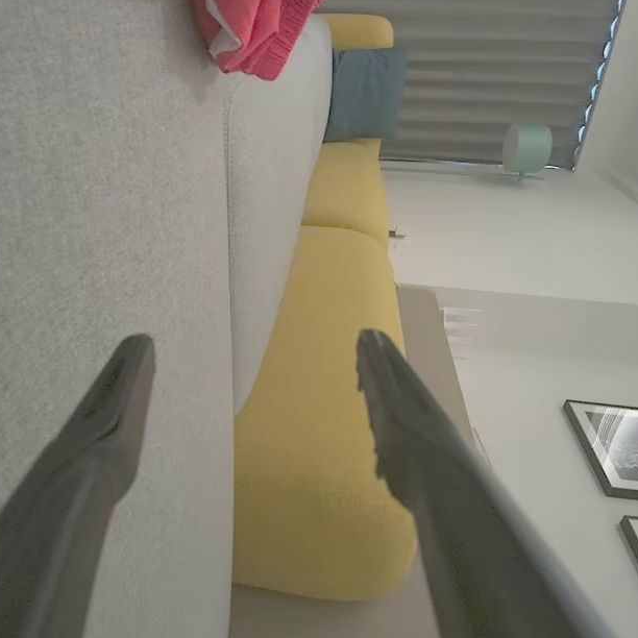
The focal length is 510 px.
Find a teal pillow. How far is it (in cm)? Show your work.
Position in the image: (365, 69)
Endpoints: (361, 136), (370, 49)
Size in the image = √((370 - 361)² + (136 - 49)²) = 87 px
Real size ≈ 42.8 cm
Distance = focal length · real size / size in the image = 510 · 42.8 / 87 = 250.9 cm
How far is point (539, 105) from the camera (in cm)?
342.8
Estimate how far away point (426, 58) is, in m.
3.381
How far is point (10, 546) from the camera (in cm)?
6.1
